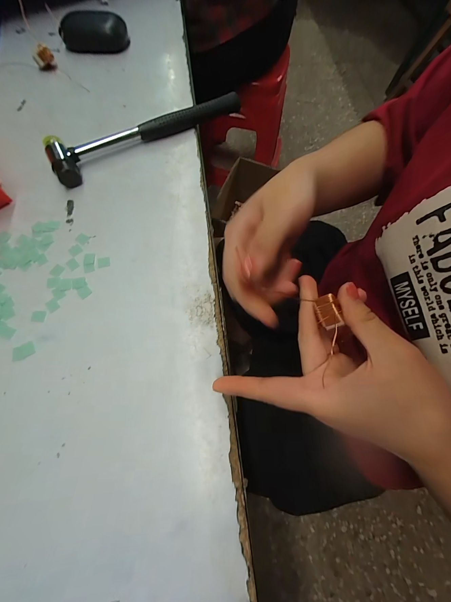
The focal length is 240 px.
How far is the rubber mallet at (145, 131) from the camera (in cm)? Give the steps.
Endpoints: (47, 157), (240, 110)
Actual size ≈ 23.8 cm
Size in the image = √((240 − 47)² + (157 − 110)²) = 199 px
Distance = focal length × actual size ÷ size in the image = 240 × 23.8 ÷ 199 = 28.7 cm
